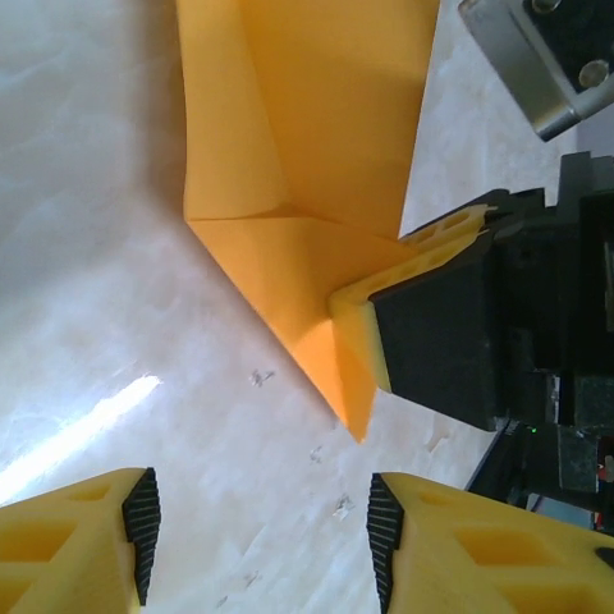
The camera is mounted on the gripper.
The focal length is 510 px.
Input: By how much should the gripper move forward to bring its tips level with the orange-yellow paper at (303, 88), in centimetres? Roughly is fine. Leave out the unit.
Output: 11
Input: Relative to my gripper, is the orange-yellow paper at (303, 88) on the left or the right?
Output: right
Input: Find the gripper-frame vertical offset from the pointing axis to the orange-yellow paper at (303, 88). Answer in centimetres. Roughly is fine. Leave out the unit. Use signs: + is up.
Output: 7
